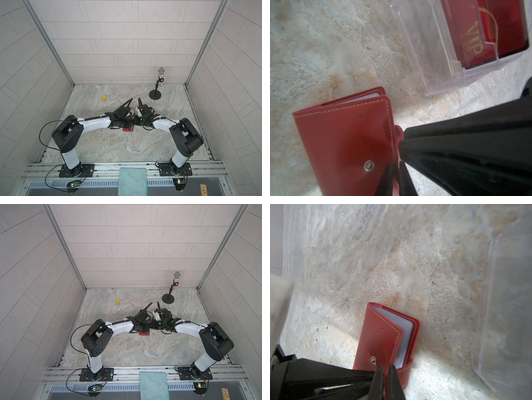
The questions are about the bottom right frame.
Question: I need the distance from the fingertips to the metal stud at [373, 359]. No need to be exact. Reply in plain English.
Answer: Something like 0.04 m.

Question: Forward gap along the approach axis between gripper tips and the card holder at [379, 338]? No need to be exact. Reply in plain English.
Answer: Approximately 0.04 m.

